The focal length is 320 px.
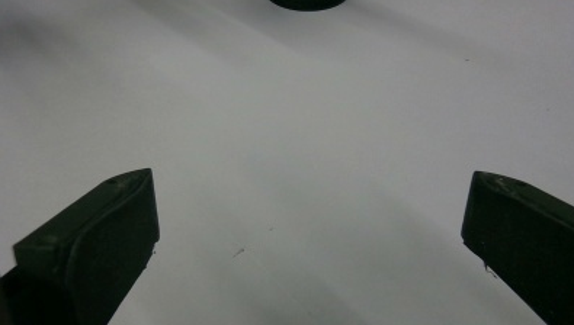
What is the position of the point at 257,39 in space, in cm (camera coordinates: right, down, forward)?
(-2.4, -10.1, 25.8)

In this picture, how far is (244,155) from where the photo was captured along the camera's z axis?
0.186 meters

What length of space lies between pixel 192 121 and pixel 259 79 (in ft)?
0.191

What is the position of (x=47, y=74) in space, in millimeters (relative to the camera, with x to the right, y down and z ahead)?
(-182, -67, 235)

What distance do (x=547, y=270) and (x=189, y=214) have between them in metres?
0.142

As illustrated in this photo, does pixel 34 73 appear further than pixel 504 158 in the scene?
Yes

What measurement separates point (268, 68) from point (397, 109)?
0.097m

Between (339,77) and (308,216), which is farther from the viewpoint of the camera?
(339,77)

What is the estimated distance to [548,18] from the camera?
270 mm

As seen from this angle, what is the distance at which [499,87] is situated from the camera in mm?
218

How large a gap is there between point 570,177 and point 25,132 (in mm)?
325

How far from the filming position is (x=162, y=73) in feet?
0.766

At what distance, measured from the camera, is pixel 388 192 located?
17.0 centimetres

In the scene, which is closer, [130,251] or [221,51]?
[130,251]

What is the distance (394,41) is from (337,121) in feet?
0.340

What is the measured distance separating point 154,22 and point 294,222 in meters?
0.229

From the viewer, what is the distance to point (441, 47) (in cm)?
24.8

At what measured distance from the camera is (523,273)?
74 millimetres

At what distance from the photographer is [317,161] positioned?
182mm

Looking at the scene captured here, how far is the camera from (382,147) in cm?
18.8

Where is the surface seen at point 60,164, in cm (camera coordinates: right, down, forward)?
(-13.4, 0.1, 18.3)

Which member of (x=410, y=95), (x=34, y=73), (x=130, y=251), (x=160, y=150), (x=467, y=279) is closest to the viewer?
(x=130, y=251)

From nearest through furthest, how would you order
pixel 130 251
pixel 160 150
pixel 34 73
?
pixel 130 251, pixel 160 150, pixel 34 73
